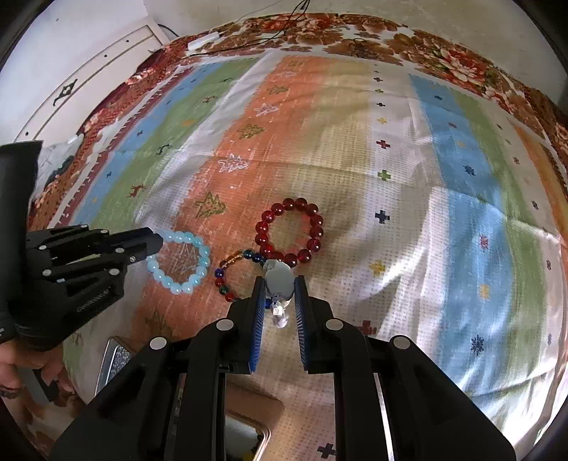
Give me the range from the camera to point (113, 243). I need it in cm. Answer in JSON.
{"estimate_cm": 13.3}
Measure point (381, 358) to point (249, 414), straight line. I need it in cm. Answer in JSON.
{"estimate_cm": 14.5}
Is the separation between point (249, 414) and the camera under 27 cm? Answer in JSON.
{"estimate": true}
